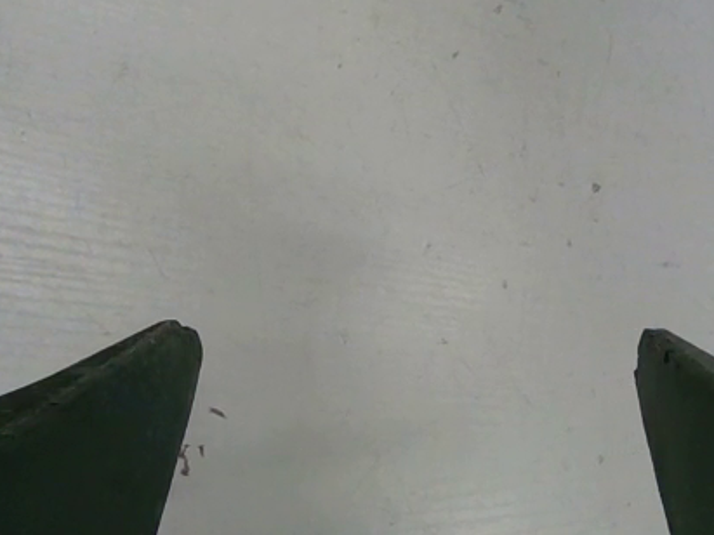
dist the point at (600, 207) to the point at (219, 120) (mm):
168
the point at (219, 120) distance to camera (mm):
243
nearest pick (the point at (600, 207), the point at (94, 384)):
point at (94, 384)
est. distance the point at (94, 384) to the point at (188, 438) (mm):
119
